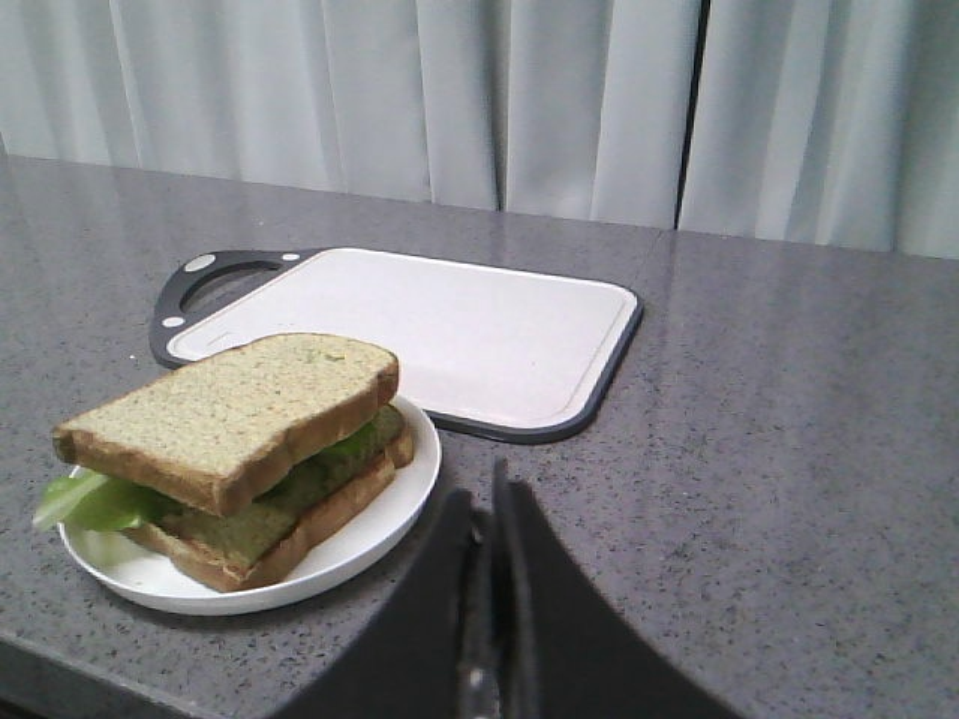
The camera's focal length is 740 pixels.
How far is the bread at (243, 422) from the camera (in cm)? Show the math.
Physical size ≈ 13.8 cm
Endpoints: (125, 478), (391, 353)
Size in pixels = √((391 − 125)² + (478 − 353)²) = 294 px
Distance from the camera = focal length × physical size ÷ size in pixels = 740 × 13.8 ÷ 294 = 34.7 cm
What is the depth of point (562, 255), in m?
0.705
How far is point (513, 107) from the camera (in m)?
0.772
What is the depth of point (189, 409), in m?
0.341
